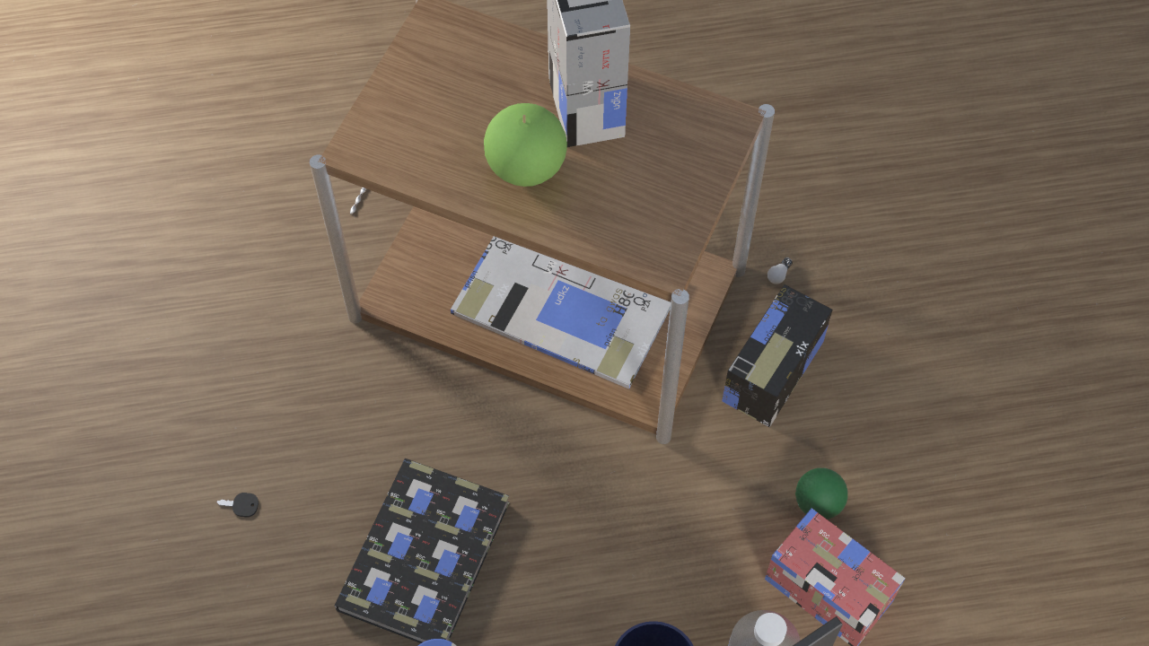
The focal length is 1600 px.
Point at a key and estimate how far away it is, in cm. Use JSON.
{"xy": [242, 504], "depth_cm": 176.2}
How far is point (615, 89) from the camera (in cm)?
154.3
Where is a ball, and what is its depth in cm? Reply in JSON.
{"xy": [821, 493], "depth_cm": 171.5}
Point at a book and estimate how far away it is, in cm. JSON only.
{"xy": [562, 310], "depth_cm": 185.5}
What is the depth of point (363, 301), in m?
1.87
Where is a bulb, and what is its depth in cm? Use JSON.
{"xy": [779, 271], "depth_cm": 188.8}
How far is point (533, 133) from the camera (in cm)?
152.9
